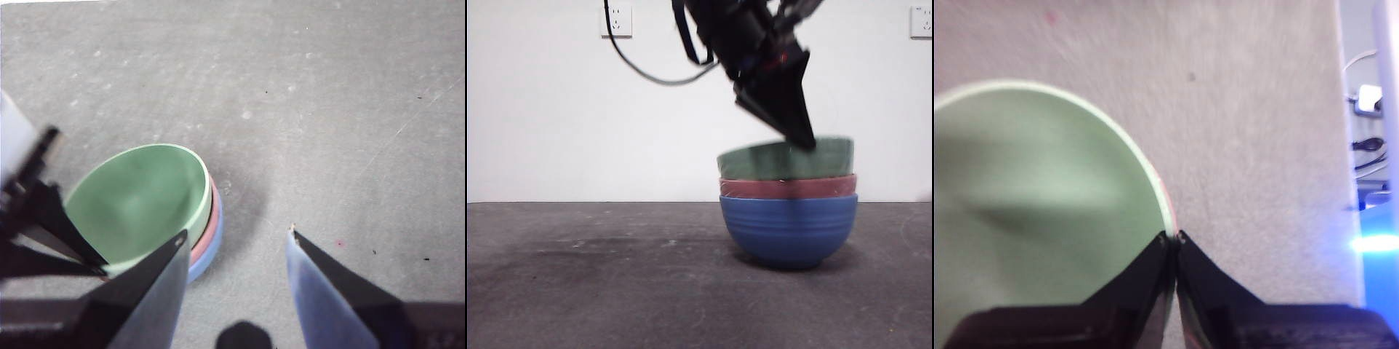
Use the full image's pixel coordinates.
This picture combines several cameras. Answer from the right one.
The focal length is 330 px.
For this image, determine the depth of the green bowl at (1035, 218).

173 millimetres

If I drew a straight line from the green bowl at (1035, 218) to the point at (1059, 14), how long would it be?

212 millimetres

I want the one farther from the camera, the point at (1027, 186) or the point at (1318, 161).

the point at (1318, 161)

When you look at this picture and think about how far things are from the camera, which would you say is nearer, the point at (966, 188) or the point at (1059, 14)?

the point at (966, 188)

